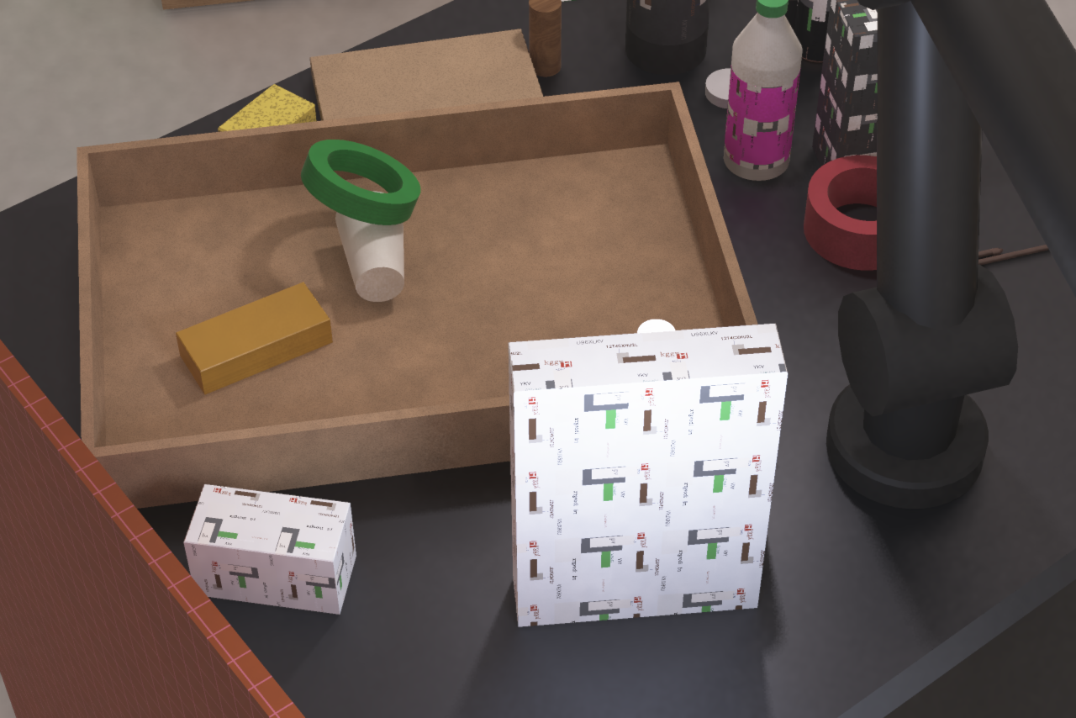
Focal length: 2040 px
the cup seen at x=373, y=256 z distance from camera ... 1.9m
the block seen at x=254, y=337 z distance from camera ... 1.9m
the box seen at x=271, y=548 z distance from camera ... 1.7m
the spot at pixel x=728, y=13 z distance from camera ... 2.3m
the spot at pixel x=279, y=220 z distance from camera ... 2.0m
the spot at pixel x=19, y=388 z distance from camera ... 1.7m
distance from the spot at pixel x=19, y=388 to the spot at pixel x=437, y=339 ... 0.4m
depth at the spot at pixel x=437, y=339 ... 1.9m
